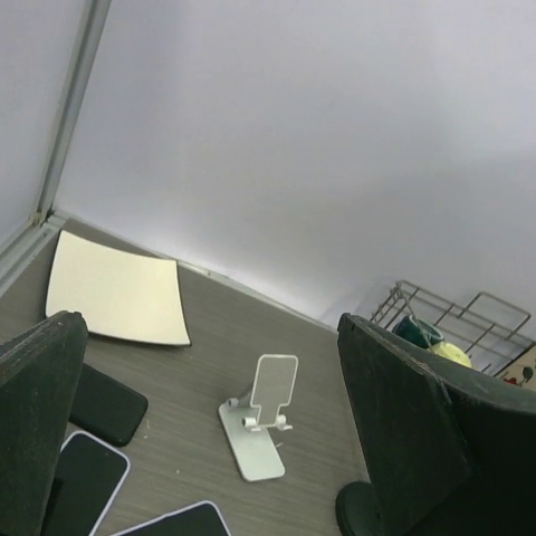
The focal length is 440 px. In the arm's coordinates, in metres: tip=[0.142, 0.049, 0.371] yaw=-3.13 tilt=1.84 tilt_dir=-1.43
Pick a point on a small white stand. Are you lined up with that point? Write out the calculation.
Small white stand: at (250, 413)
Going straight down, the gripper lands: below the image
Error right in the image ≈ 0.191 m
Error up in the image ≈ 0.251 m
Image right, in the arm's axes = (cos(yaw), sin(yaw)) = (cos(-3.13), sin(-3.13)) = (-1.000, -0.012)
Image up, in the arm's axes = (-sin(yaw), cos(yaw)) = (0.012, -1.000)
Move = error right × image right + error up × image up = 0.191 × (-1.000, -0.012) + 0.251 × (0.012, -1.000) = (-0.188, -0.253) m
New position = tip + move = (0.142, 0.049) + (-0.188, -0.253) = (-0.046, -0.204) m
Length of the move = √((-0.188)² + (-0.253)²) = 0.315 m
Lined up (within 0.02 m)? 0.315 ≥ 0.02, so no
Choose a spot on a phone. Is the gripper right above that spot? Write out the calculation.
Phone: at (109, 410)
Going straight down, the gripper lands: below the image
Error right in the image ≈ 0.022 m
Error up in the image ≈ 0.230 m
Image right, in the arm's axes = (cos(yaw), sin(yaw)) = (cos(-3.13), sin(-3.13)) = (-1.000, -0.012)
Image up, in the arm's axes = (-sin(yaw), cos(yaw)) = (0.012, -1.000)
Move = error right × image right + error up × image up = 0.022 × (-1.000, -0.012) + 0.230 × (0.012, -1.000) = (-0.019, -0.230) m
New position = tip + move = (0.142, 0.049) + (-0.019, -0.230) = (0.123, -0.181) m
Length of the move = √((-0.019)² + (-0.230)²) = 0.231 m
Lined up (within 0.02 m)? 0.231 ≥ 0.02, so no
